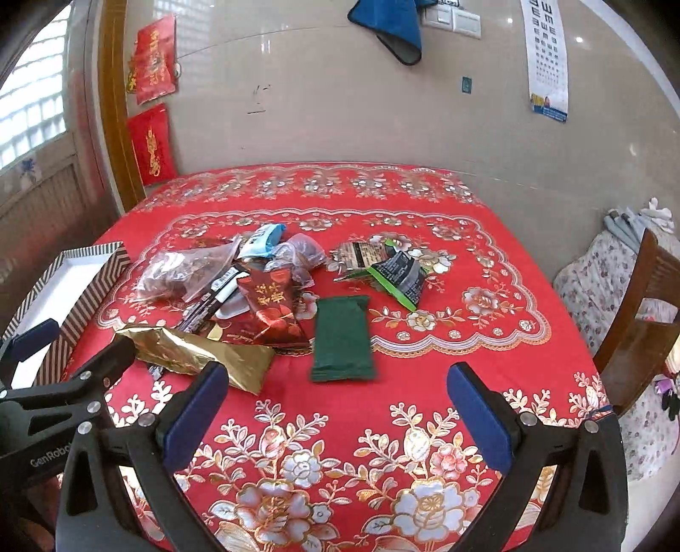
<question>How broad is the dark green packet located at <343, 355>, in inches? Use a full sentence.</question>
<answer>For the dark green packet located at <343, 355>, the width is 1.8in.</answer>
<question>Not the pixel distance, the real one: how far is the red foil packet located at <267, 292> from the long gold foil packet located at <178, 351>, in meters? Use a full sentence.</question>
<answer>The actual distance between the red foil packet located at <267, 292> and the long gold foil packet located at <178, 351> is close to 0.096m.</answer>
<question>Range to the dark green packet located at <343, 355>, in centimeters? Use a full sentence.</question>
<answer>In this image, the depth of the dark green packet located at <343, 355> is roughly 20.8cm.</answer>
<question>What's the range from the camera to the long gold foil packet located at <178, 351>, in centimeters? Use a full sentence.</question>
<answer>The camera sees the long gold foil packet located at <178, 351> at a depth of 16.9cm.</answer>
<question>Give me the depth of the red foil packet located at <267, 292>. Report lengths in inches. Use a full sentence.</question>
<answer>The estimated depth of the red foil packet located at <267, 292> from the camera is 9.0in.</answer>
